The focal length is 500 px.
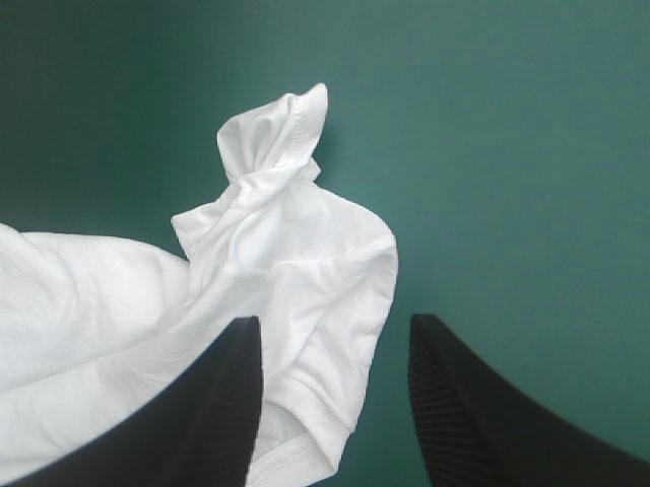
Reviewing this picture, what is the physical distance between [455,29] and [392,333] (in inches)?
7.55

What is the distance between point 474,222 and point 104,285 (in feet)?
0.766

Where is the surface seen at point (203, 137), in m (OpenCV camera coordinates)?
(-0.077, -0.053, 0.320)

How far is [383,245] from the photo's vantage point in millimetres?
291

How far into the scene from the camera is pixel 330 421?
11.89 inches

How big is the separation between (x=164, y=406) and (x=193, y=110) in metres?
0.267

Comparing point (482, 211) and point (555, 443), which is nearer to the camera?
point (555, 443)

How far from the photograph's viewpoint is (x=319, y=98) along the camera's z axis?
0.274 m

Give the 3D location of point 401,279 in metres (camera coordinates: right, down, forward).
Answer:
(0.048, 0.036, 0.307)

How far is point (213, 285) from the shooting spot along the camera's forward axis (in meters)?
0.301

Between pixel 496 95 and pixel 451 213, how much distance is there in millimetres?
78

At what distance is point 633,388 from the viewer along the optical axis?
0.293 m

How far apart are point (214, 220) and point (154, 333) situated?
0.079 m

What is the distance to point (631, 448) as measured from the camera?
0.953 ft

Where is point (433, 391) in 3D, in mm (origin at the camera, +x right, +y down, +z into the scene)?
(21, 33, 98)

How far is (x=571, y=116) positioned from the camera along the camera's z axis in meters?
0.306

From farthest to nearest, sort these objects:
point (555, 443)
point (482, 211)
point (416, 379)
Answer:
point (482, 211) → point (416, 379) → point (555, 443)

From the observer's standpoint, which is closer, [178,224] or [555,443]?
[555,443]

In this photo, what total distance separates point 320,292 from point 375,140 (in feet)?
0.330

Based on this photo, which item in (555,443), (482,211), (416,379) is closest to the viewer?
(555,443)

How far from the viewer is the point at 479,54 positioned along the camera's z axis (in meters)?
0.312

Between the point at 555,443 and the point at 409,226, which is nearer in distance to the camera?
the point at 555,443

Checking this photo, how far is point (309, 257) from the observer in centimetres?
30.9
